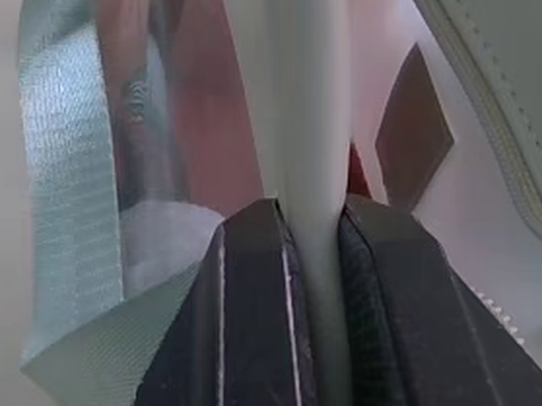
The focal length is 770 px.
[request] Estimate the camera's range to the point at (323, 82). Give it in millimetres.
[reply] ~93 millimetres
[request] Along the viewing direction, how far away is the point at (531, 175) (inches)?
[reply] ~5 inches
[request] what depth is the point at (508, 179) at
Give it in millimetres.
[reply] ~122 millimetres
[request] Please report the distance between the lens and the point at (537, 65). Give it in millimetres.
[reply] ~127 millimetres
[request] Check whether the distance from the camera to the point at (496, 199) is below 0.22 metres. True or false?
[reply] true
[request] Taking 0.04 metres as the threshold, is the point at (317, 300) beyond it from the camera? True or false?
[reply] true
